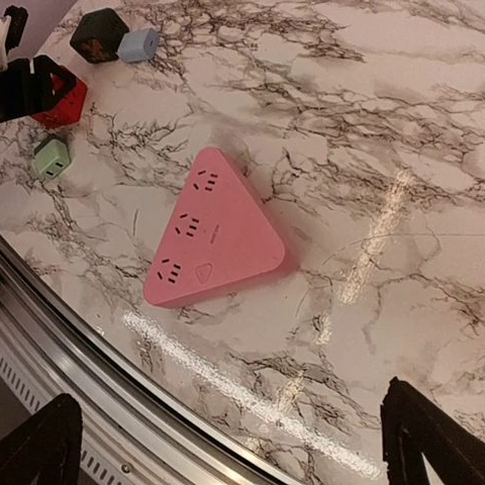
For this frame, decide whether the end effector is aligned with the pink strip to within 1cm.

no

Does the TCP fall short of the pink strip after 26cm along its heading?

no

